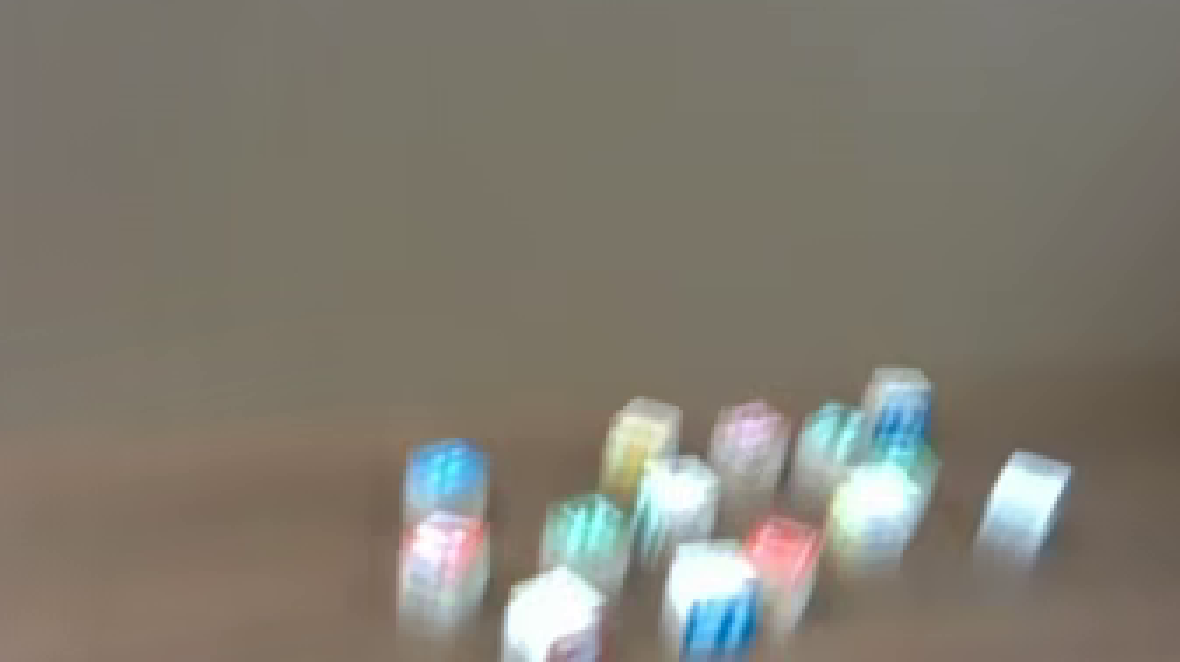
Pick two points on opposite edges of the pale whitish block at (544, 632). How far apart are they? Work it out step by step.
Physical span ≈ 4.0 cm
Edges: (504, 630), (602, 637)
Span in pixels = √((602 − 504)² + (637 − 630)²) = 98 px
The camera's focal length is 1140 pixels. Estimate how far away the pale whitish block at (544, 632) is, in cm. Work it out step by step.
Distance from the camera = focal length × physical span / span in pixels = 1140 × 4.0 / 98 = 46.5 cm
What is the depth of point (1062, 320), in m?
0.763
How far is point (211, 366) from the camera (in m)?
0.626
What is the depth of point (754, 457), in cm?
60.6
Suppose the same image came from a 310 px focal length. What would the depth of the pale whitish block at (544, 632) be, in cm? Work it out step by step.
Distance from the camera = focal length × physical span / span in pixels = 310 × 4.0 / 98 = 12.7 cm
